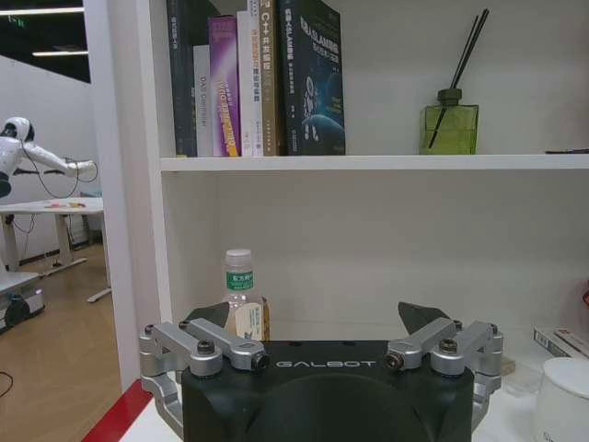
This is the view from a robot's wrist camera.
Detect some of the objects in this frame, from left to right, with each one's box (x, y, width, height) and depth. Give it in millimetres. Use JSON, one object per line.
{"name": "red object", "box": [83, 380, 69, 62], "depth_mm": 677}
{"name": "white book", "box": [193, 45, 21, 112], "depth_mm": 544}
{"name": "purple book", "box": [209, 16, 32, 141], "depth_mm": 527}
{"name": "clear plastic bottle", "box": [224, 250, 40, 91], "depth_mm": 546}
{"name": "white book", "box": [237, 11, 17, 146], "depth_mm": 519}
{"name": "white book", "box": [248, 0, 16, 157], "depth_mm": 530}
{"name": "brown book", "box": [260, 0, 25, 156], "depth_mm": 522}
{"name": "dark blue book", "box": [280, 0, 65, 156], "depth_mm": 558}
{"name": "green glass diffuser bottle", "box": [420, 88, 59, 67], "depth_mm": 642}
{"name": "white cup", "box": [534, 358, 55, 84], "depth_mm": 398}
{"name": "white box", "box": [534, 328, 53, 31], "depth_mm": 632}

